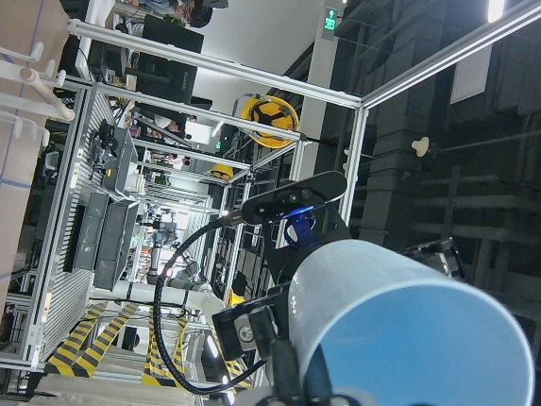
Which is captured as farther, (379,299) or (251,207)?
(251,207)

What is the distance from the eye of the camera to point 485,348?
160 mm

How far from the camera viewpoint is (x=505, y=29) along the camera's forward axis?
32.29 inches

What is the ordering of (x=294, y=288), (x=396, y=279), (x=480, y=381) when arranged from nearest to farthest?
(x=396, y=279), (x=480, y=381), (x=294, y=288)

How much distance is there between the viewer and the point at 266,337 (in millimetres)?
241

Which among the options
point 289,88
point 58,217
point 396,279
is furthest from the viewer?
point 58,217

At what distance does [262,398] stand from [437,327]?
0.093 metres

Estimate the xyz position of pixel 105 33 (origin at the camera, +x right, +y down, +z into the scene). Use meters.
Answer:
(-0.458, -0.470, 1.212)

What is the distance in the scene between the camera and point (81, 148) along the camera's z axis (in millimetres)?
1776

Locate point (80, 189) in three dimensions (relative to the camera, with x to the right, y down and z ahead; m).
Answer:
(-0.823, -0.059, 1.884)

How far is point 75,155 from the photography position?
1.708 meters

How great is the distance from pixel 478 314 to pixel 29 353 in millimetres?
1917

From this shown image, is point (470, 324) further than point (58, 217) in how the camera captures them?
No

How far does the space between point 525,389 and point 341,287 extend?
71 millimetres

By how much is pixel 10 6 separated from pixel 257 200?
0.783 m

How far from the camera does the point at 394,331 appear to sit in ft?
0.667

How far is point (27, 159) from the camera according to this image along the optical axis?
111.4 cm

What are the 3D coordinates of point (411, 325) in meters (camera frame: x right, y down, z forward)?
(0.063, 0.055, 0.196)

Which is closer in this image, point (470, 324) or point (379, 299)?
point (470, 324)

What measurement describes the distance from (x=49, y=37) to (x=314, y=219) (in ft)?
3.397

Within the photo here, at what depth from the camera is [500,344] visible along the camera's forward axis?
0.153 meters

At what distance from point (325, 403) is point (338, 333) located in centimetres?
10.1

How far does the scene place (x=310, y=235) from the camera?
347mm
